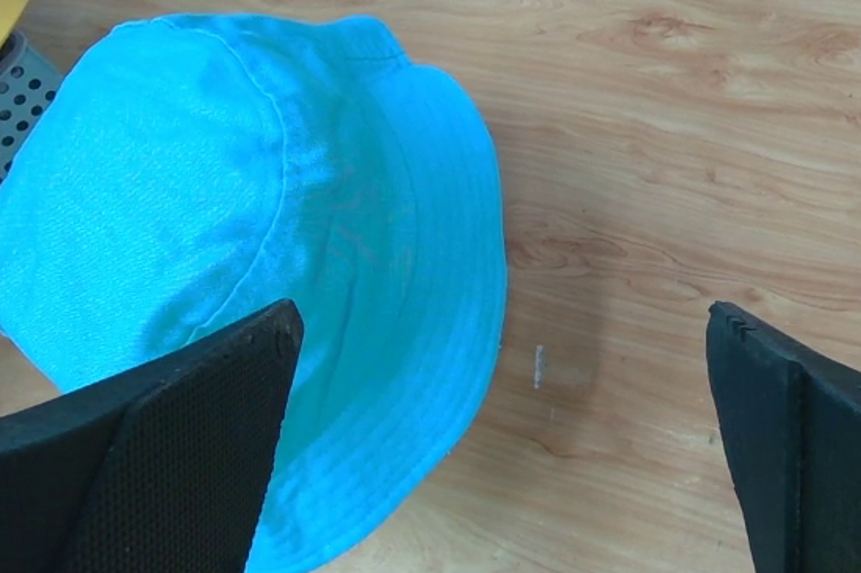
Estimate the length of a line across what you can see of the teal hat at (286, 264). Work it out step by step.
Actual size ≈ 20.6 cm
Opposite edges: (80, 62), (461, 436)
Size in the image = √((461 - 80)² + (436 - 62)²) = 534 px
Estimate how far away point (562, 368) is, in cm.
40.6
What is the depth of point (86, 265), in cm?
20.8
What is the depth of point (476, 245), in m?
0.316
